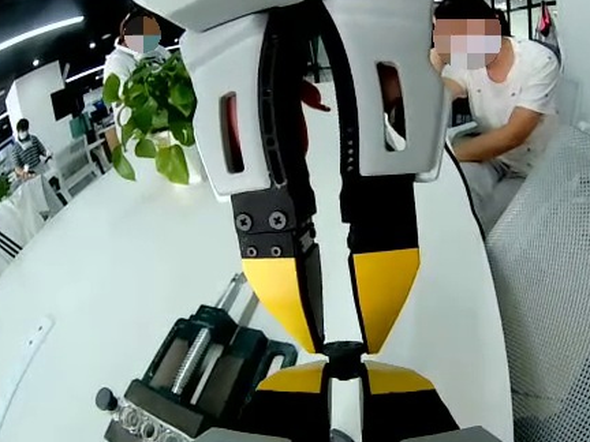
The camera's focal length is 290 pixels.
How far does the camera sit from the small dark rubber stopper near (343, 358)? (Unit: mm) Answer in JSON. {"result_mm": 107}
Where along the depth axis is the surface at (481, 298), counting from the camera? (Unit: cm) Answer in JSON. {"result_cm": 21.9}
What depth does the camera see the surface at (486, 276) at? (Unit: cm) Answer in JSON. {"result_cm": 23.8}
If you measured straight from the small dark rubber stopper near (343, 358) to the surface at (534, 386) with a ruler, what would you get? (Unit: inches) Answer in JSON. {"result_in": 8.0}
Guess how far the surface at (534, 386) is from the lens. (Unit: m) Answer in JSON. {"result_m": 0.149}
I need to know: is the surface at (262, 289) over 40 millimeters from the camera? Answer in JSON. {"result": true}
